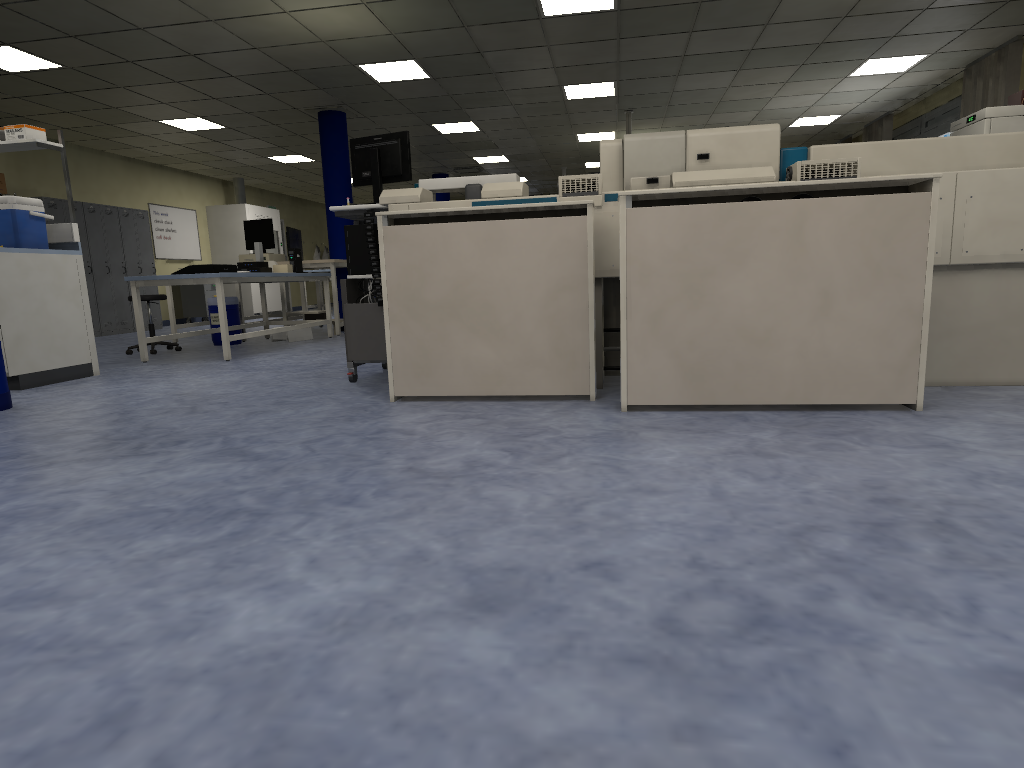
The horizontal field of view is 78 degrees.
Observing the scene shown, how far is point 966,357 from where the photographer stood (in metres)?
3.015

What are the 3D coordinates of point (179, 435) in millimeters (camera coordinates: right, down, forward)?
(-1389, 215, 2630)

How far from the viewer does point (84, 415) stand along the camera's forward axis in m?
3.136

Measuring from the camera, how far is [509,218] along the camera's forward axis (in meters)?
3.092

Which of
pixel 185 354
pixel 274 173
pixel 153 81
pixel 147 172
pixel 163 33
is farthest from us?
pixel 274 173

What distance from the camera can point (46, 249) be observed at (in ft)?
13.883

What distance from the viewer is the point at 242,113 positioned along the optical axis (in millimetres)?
7566

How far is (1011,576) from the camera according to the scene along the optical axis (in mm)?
1208

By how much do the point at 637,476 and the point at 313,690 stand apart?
116.7 centimetres

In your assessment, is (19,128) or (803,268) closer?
(803,268)

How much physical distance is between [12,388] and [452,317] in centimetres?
310.7

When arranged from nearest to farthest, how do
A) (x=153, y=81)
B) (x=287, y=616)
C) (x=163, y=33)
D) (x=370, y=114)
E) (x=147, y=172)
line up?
(x=287, y=616) → (x=163, y=33) → (x=153, y=81) → (x=370, y=114) → (x=147, y=172)

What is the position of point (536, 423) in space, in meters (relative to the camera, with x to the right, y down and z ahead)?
(0.101, 0.163, 2.606)

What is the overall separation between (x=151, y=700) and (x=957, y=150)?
147.46 inches

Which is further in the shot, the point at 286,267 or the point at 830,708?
the point at 286,267

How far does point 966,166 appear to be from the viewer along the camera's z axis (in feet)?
9.930

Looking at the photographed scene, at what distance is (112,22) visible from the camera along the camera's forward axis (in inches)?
191.87

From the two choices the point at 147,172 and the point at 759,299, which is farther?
the point at 147,172

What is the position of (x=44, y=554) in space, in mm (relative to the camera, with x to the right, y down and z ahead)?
(-1097, 400, 1478)

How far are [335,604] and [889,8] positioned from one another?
6.306 meters

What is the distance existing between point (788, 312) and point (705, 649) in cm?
191.4

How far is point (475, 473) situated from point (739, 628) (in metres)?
1.040

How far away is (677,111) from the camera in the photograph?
8248mm
